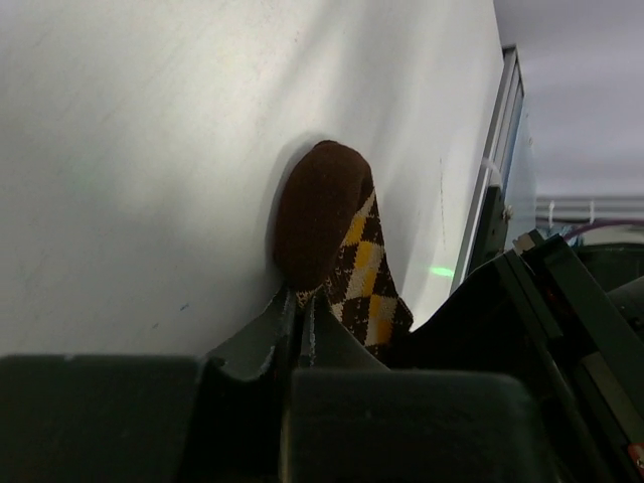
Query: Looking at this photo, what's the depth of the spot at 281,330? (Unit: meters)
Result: ~0.094 m
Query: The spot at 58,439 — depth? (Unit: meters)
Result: ~0.029 m
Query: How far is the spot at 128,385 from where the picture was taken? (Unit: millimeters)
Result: ~32 mm
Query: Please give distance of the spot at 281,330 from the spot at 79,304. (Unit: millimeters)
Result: ~48 mm
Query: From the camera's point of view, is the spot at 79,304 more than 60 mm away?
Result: yes
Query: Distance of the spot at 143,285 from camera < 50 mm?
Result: no
